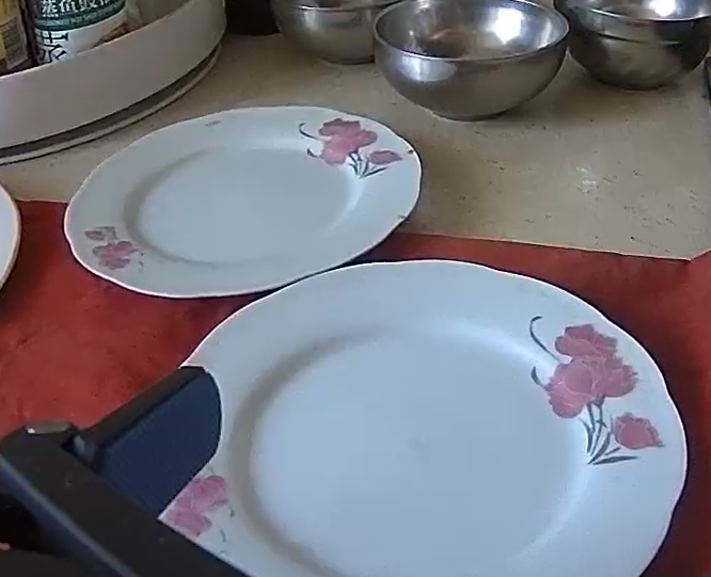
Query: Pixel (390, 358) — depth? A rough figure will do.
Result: roughly 0.28 m
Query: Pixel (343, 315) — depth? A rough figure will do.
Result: roughly 0.30 m
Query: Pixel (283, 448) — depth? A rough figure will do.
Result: roughly 0.26 m
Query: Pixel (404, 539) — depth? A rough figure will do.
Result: roughly 0.23 m
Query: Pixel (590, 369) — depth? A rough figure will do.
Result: roughly 0.27 m
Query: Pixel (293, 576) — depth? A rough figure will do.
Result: roughly 0.22 m
